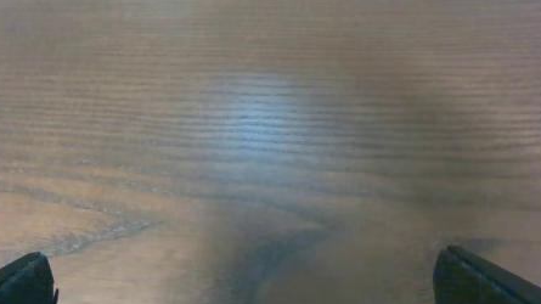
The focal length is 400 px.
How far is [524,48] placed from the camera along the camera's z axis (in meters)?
0.246

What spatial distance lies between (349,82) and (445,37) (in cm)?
7.1

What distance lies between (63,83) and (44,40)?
0.040m

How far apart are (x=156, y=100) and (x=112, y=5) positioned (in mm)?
87

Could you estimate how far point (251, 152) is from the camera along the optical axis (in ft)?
0.680

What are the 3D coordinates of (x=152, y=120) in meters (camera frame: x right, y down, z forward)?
(-0.066, -0.017, 0.214)

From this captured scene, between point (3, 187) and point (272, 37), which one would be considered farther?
point (272, 37)

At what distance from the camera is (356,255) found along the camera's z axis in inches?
7.33

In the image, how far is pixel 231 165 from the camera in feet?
0.668

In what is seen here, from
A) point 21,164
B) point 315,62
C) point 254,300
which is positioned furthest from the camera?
point 315,62

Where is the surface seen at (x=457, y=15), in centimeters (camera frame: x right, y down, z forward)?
(11.8, -8.7, 25.7)

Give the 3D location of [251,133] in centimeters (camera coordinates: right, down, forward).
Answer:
(-1.1, -1.0, 21.3)

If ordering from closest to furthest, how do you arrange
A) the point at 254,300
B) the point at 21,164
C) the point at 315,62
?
1. the point at 254,300
2. the point at 21,164
3. the point at 315,62

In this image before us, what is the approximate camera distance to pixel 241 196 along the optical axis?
0.196 m

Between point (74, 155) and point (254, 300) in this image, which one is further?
point (74, 155)

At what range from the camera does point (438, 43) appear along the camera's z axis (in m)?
0.246

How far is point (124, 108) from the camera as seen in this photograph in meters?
0.216

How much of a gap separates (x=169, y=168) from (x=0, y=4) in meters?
0.179

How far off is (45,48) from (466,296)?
0.253 m

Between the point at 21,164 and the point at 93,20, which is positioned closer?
the point at 21,164

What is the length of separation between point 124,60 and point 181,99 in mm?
48

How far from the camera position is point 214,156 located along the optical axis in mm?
206

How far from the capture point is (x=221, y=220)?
19.0 centimetres
